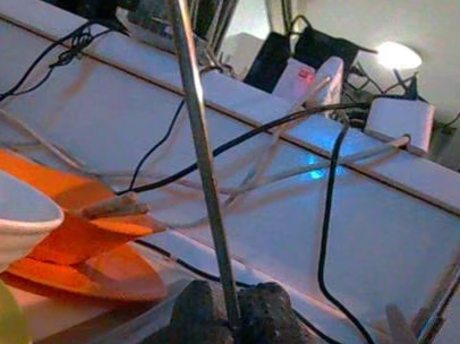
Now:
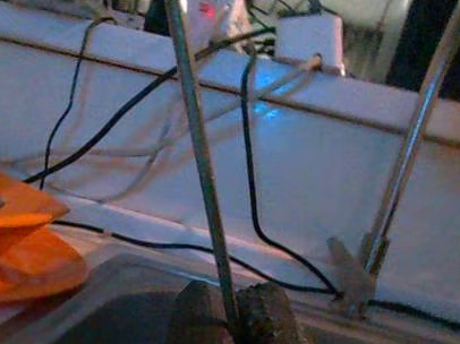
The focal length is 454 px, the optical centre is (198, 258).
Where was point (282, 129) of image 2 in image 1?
[358, 196]
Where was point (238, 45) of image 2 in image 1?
[327, 113]
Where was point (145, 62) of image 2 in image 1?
[244, 112]
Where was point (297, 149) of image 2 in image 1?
[368, 217]
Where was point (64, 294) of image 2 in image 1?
[143, 303]
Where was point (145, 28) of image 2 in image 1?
[248, 82]
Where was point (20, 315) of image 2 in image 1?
[109, 313]
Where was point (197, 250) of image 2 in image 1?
hidden
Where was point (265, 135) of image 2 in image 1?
[341, 198]
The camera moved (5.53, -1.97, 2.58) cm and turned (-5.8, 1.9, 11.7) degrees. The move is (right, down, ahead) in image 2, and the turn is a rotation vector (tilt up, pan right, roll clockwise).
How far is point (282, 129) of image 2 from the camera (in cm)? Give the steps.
Same point in image 1: (358, 196)
Lens distortion: small
With the camera's turn undone = (358, 196) rotated by (5.8, -1.9, -11.7) degrees = (324, 119)
Parallax in x = 324 - 282 = 42 px
Pixels from centre = 324 - 198 = 126 px
Depth = (focal length * move right - pixels from centre * move ahead) / parallax = (454 * 5.53 - 126 * 2.58) / 42 = (2510.62 - 325.08) / 42 = 2185.54 / 42 = 52.0 cm
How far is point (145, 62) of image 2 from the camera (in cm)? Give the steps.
Same point in image 1: (244, 112)
Lens distortion: small
With the camera's turn undone = (244, 112) rotated by (5.8, -1.9, -11.7) degrees = (194, 55)
Parallax in x = 194 - 145 = 49 px
Pixels from centre = 194 - 198 = -4 px
Depth = (focal length * move right - pixels from centre * move ahead) / parallax = (454 * 5.53 - (-4) * 2.58) / 49 = (2510.62 - (-10.32)) / 49 = 2520.94 / 49 = 51.4 cm
